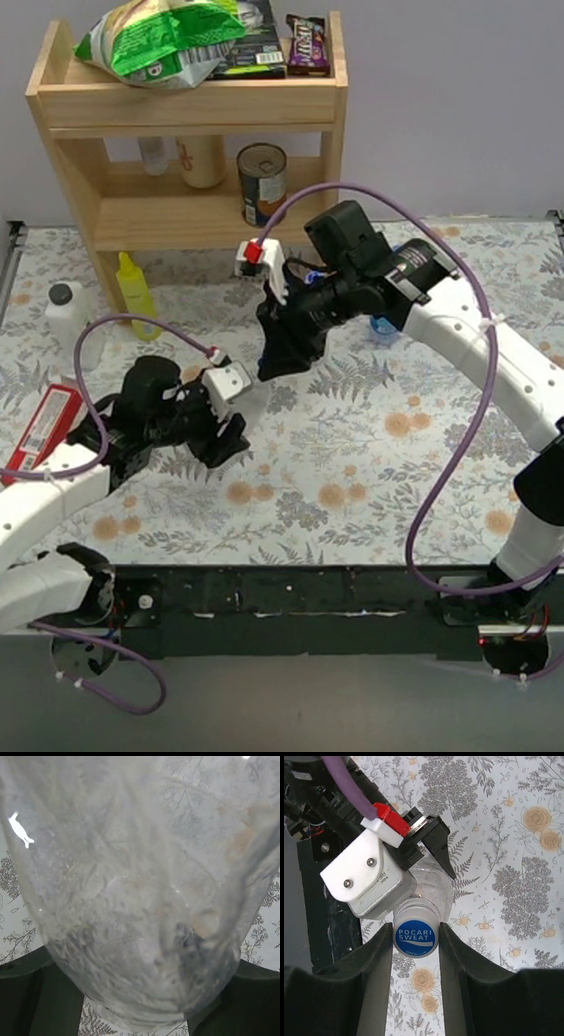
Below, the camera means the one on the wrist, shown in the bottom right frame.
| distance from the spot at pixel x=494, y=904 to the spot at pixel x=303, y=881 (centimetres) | 39.0 |
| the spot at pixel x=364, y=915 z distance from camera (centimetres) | 14.1 |
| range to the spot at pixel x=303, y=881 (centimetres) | 48.3 |
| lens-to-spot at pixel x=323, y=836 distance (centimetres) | 46.7 |
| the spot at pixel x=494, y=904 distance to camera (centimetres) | 37.6 |
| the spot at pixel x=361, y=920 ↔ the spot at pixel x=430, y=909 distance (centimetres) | 32.2 |
